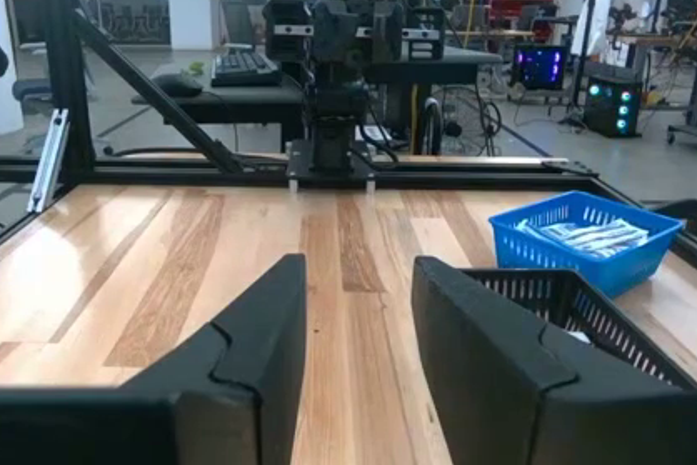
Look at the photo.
1. Relative to the gripper's current aim, how far over and up or down is the black basket near (551,292) (mm)? No need to be exact.
right by 175 millimetres, down by 169 millimetres
2. Identify whether the blue basket near (617,272) is left or right of the gripper in the image.
right
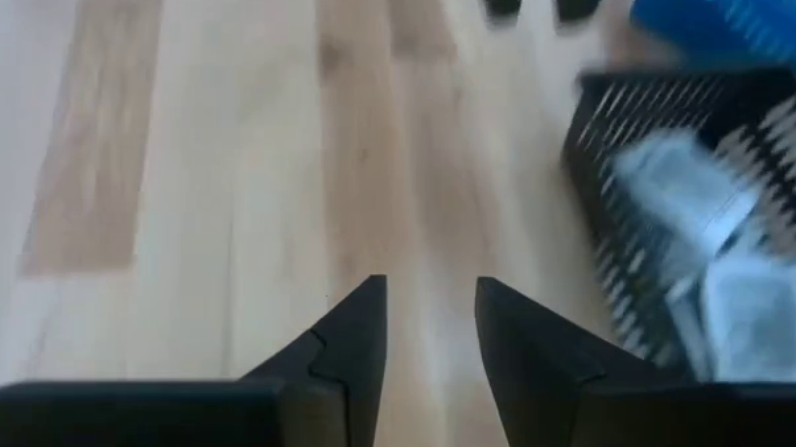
3. Relative to the gripper's current aim, how far over and up or down is the black basket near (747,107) (mm)? No need to be exact.
right by 168 millimetres, up by 33 millimetres
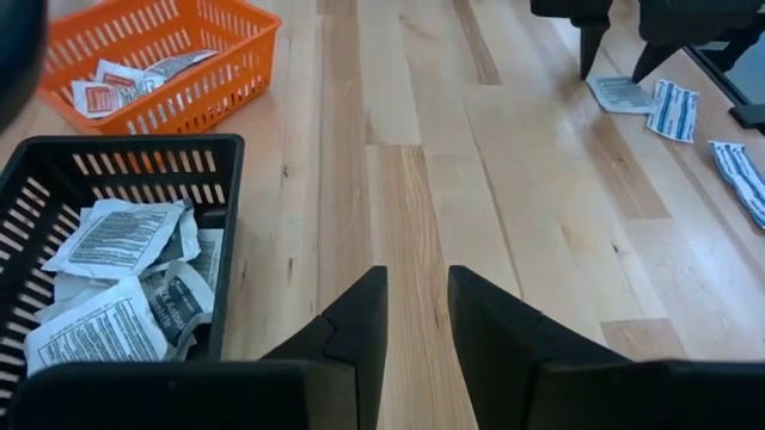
4. Relative to the gripper's current aim, how far over and up or down is the orange basket near (128,31) (mm)? No need to be exact.
left by 214 millimetres, up by 91 millimetres
